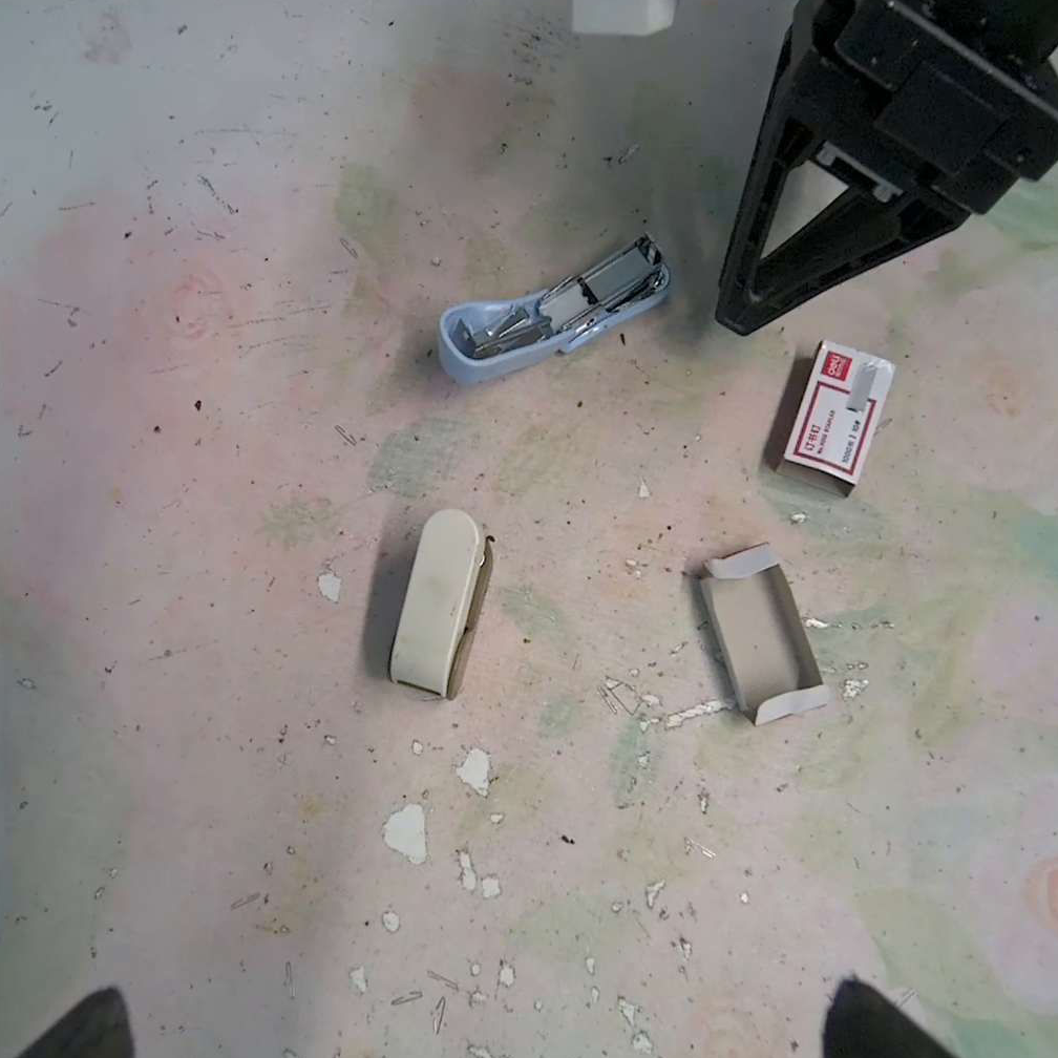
How long is the red-and-white box, as best you can tell? (in centimetres) A rough figure will do.
5 cm or so.
Grasp planning: width of the red-and-white box? (in centimetres) A rough figure will do.
3 cm or so.
